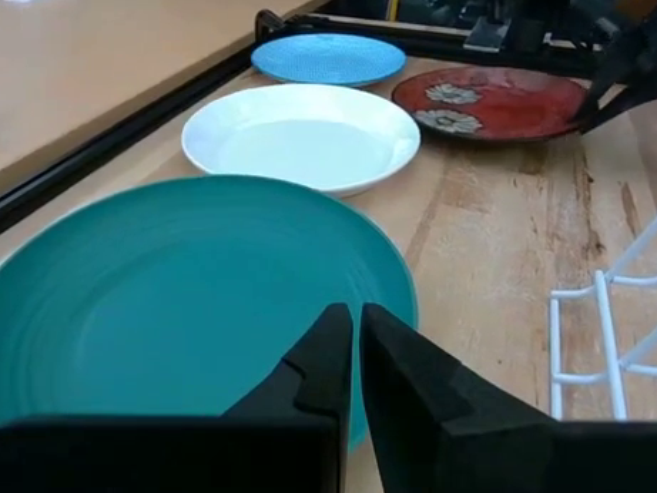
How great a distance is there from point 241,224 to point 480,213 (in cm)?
20.2

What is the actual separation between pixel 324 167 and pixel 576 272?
0.230m

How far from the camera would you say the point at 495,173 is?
45.1 centimetres

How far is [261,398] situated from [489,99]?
593mm

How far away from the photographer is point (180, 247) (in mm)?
335

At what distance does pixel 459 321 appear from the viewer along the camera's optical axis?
1.003 feet

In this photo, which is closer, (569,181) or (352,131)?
(569,181)

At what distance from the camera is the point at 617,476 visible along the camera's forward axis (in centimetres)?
3.6

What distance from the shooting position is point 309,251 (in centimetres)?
33.3

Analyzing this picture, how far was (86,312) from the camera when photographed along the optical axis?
0.929ft

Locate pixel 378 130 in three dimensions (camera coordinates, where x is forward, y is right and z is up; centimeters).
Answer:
(49.8, 5.3, 12.4)

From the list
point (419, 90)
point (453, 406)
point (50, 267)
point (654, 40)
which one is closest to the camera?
point (453, 406)

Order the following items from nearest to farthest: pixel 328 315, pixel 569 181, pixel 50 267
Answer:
1. pixel 328 315
2. pixel 50 267
3. pixel 569 181

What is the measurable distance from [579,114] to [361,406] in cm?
40.3

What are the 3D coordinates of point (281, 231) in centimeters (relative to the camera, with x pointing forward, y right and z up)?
(34.6, -3.6, 1.1)

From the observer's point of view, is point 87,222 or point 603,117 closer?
point 87,222

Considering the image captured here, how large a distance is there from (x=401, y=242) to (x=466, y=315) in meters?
0.082

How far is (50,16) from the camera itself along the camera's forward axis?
89.1cm

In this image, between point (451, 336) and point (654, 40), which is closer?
point (451, 336)

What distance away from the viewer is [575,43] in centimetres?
69.2

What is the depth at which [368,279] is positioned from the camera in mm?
302

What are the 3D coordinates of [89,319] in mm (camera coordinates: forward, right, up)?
(280, -150, -46)

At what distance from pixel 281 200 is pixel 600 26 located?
33.5 centimetres
